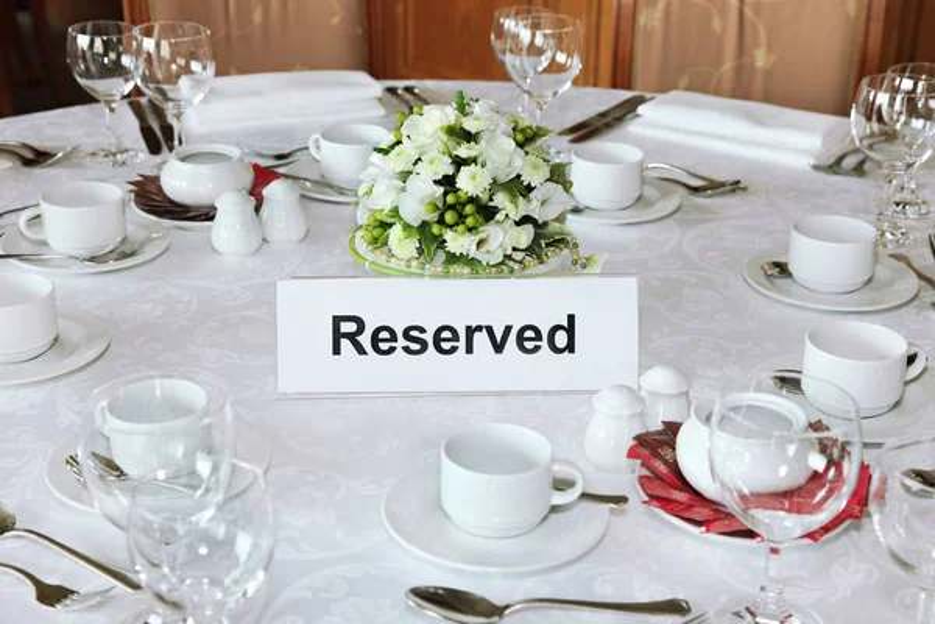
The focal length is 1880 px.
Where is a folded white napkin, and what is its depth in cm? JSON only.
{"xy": [740, 127], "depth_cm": 211.9}
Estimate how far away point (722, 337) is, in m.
1.63
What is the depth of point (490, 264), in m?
1.61
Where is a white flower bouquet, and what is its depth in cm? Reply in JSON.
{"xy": [463, 195], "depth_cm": 159.1}
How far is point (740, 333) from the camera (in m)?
1.64
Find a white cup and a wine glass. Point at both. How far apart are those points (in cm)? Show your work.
White cup: at (502, 479), depth ≈ 127.9 cm
Wine glass: at (105, 77), depth ≈ 201.9 cm
Gap across the image ≈ 55.2 cm
Depth gap = 201.9 - 127.9 = 74.0 cm
Distance = sqrt(gap across the image^2 + depth gap^2) = sqrt(55.2^2 + 74.0^2) = 92.3 cm
